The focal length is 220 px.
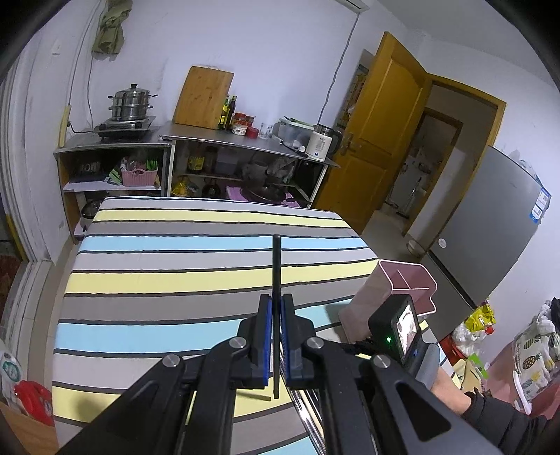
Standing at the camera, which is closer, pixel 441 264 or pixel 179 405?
pixel 179 405

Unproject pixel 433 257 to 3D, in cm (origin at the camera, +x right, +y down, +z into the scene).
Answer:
(92.6, 7.6, 103.1)

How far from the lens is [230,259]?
420mm

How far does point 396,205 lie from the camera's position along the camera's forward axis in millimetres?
3465

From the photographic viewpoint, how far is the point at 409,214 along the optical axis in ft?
11.355

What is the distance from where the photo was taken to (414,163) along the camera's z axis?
3125 millimetres

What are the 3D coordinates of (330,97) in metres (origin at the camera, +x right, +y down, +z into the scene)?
(0.440, -1.239, 1.461)

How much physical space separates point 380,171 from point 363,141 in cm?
42.9

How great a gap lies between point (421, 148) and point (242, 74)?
3386 mm

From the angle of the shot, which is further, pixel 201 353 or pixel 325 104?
pixel 325 104

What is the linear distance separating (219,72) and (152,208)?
1213 mm

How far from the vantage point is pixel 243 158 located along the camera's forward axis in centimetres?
150.3

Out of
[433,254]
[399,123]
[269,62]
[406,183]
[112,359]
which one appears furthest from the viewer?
[406,183]

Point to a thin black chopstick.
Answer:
(276, 266)

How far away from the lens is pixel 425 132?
2664 millimetres

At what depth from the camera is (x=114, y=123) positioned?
0.749m

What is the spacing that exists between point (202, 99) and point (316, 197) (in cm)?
115.9

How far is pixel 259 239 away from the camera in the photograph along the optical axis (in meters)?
0.498
